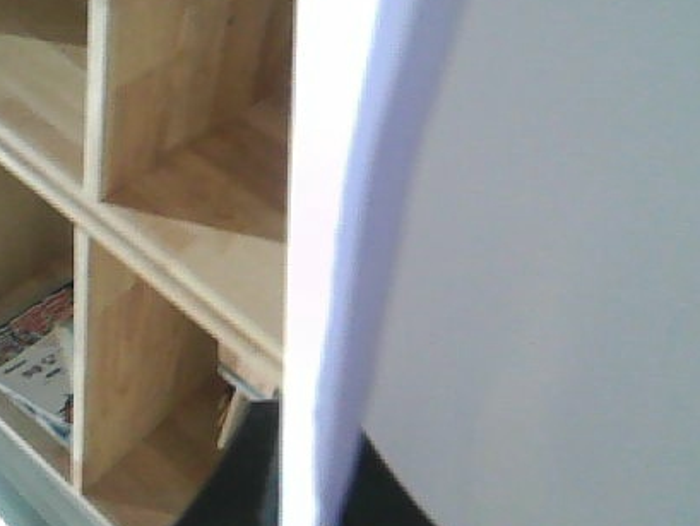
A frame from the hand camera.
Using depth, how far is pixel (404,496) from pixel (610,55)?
20.6 cm.
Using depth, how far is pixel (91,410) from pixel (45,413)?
17.6 cm.
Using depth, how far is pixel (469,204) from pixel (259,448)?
19.0 cm.
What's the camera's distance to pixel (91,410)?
98.8 cm.
